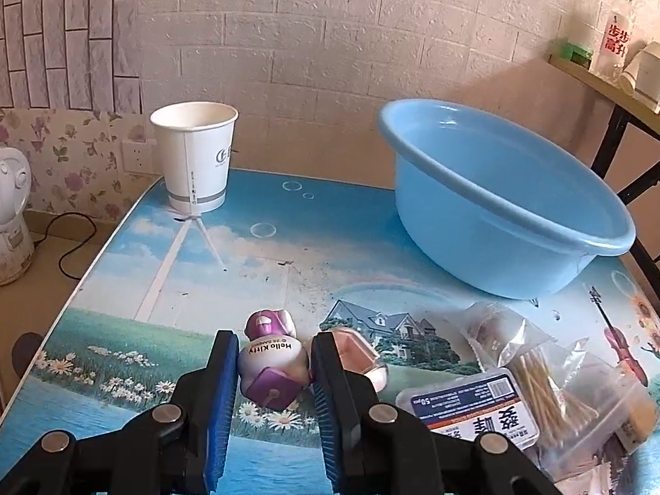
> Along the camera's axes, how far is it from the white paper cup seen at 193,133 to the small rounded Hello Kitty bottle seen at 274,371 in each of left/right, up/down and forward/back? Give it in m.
0.062 m right, 0.123 m down, 0.167 m back.
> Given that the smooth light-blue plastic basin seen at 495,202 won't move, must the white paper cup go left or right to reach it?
Right.
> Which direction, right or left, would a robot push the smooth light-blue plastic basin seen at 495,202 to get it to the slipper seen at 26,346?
Left.
